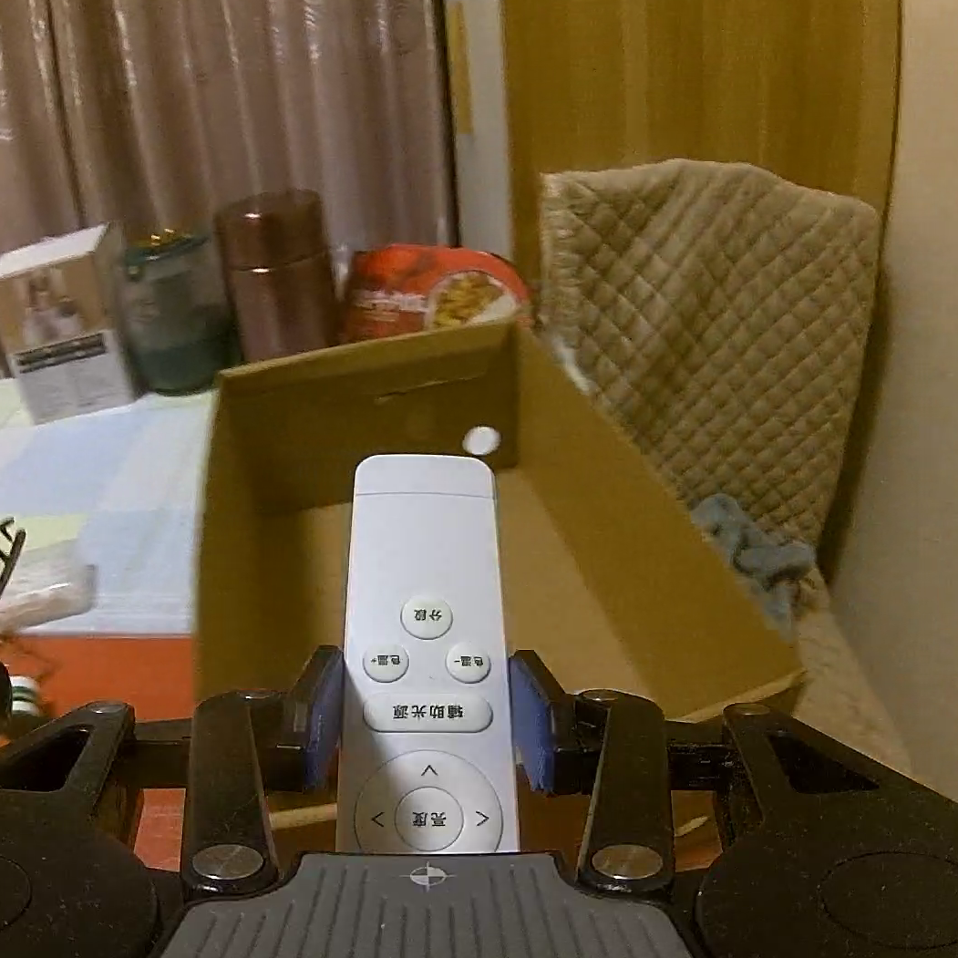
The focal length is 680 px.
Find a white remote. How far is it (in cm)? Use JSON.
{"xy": [426, 770], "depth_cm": 12.4}
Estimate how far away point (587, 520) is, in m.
0.415
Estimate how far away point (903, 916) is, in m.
0.040
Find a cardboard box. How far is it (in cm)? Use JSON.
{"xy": [51, 293], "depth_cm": 60.8}
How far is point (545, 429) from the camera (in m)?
0.460
